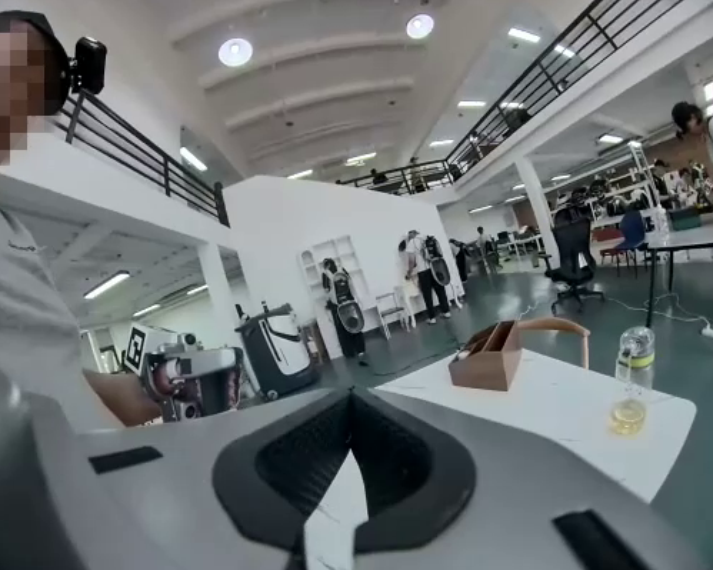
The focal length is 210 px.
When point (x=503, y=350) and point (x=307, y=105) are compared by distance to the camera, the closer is point (x=503, y=350).
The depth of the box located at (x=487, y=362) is 1.5 feet.
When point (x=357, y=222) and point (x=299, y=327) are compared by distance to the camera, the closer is point (x=299, y=327).
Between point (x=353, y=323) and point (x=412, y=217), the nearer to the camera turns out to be point (x=353, y=323).
